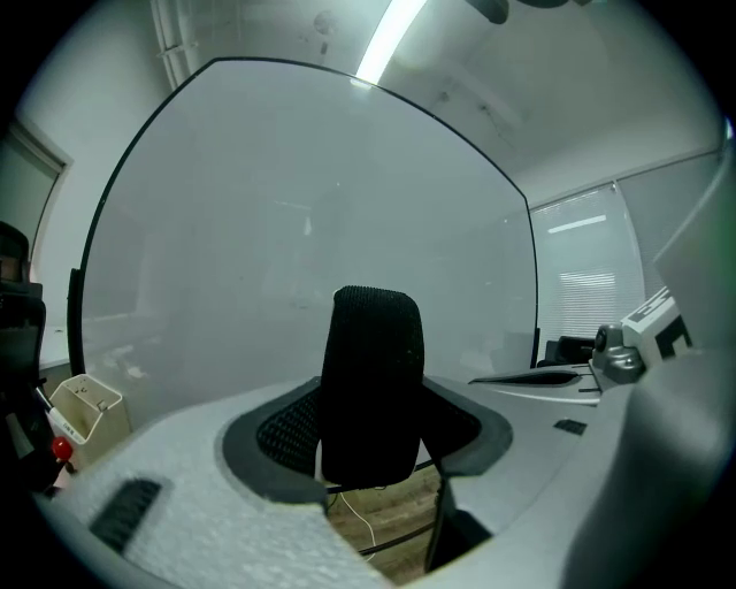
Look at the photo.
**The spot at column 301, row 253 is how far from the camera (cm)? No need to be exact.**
20

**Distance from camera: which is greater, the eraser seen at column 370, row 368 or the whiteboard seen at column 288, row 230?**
whiteboard

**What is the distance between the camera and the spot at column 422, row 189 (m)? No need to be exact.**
0.29

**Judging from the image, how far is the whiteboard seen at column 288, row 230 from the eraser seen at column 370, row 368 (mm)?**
186

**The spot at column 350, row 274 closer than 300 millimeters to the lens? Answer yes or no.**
yes

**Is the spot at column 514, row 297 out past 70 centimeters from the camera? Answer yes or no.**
no

